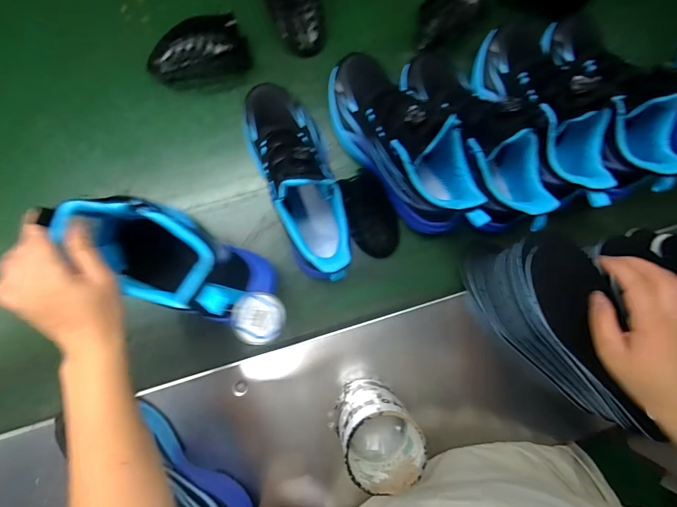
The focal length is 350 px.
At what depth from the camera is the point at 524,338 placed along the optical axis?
0.43 m

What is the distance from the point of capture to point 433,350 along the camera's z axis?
63.9cm

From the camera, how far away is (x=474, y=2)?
530 mm

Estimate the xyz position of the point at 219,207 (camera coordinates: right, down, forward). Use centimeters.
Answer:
(-16.8, -6.4, 49.0)

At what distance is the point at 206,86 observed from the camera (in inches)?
19.61

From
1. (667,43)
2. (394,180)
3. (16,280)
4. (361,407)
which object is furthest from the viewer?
(667,43)

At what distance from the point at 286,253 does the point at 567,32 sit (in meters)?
0.51

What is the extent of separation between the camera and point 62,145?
490mm

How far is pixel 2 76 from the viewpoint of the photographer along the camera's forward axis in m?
0.49

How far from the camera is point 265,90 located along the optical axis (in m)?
0.45

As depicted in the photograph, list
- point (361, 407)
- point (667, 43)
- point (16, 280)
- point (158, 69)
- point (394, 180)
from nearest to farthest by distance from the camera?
point (16, 280) < point (361, 407) < point (394, 180) < point (158, 69) < point (667, 43)

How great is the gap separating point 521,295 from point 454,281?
0.10 m

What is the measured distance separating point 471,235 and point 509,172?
0.10 metres

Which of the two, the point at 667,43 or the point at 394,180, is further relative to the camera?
the point at 667,43

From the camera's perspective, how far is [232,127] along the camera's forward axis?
0.50 m

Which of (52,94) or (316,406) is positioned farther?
(316,406)

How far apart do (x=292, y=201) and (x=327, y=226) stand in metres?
0.06

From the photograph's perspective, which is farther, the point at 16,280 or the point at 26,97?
the point at 26,97

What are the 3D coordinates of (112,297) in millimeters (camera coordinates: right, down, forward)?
(-195, 38, 300)

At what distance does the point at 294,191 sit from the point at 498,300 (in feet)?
0.97

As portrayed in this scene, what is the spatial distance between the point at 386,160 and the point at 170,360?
0.39 metres

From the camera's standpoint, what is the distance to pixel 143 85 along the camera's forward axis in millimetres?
499

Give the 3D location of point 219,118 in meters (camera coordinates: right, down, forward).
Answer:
(-0.170, -0.193, 0.499)
